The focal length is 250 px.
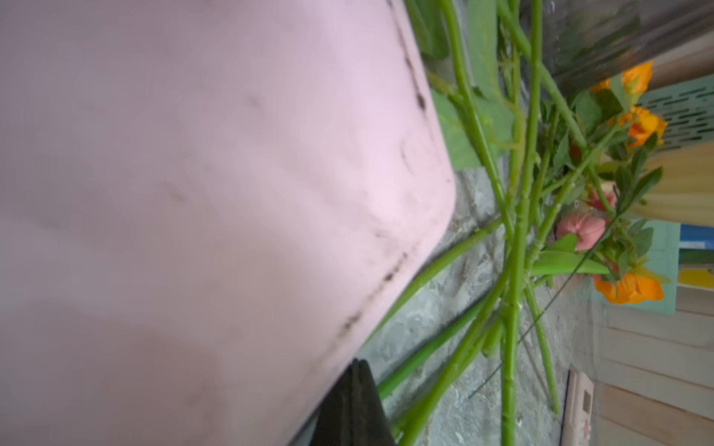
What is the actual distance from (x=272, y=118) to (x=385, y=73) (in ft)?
0.109

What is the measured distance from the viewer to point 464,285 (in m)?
0.154

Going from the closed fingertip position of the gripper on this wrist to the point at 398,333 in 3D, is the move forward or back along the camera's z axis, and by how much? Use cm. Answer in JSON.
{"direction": "forward", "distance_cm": 2.2}

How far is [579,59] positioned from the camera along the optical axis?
0.595 feet

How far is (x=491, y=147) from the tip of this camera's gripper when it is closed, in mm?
112

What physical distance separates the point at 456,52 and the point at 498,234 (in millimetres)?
128

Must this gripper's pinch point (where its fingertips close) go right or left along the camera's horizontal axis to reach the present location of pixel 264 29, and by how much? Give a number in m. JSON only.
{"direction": "left", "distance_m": 0.017}

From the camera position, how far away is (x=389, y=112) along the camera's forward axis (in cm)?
6.5

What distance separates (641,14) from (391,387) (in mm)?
253

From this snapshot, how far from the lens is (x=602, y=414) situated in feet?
1.720

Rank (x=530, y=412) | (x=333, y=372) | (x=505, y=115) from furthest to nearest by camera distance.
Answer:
(x=530, y=412) > (x=505, y=115) > (x=333, y=372)

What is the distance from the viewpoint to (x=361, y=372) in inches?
3.31

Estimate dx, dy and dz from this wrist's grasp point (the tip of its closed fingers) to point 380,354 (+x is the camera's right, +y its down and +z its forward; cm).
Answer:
(1.3, 0.1, 1.4)

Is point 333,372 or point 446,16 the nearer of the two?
point 333,372

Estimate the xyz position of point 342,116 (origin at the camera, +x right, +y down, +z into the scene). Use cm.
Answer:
(-0.2, -2.4, 5.7)

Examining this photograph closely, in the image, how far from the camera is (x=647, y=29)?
159mm

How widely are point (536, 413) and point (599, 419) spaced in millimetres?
487

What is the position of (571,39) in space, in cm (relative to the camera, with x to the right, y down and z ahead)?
(15.5, -12.4, 17.5)

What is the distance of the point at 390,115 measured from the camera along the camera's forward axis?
0.066m

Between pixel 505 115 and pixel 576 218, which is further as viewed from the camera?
pixel 576 218

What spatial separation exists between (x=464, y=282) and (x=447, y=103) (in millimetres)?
98

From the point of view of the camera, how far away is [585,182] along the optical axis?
0.251m

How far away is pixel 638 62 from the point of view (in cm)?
18.0

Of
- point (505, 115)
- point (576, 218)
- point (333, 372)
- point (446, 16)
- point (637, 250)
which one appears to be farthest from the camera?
point (637, 250)

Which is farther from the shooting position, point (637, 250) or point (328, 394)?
point (637, 250)

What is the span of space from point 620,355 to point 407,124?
31.50 inches

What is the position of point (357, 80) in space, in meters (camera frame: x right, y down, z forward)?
(0.002, -0.032, 0.059)
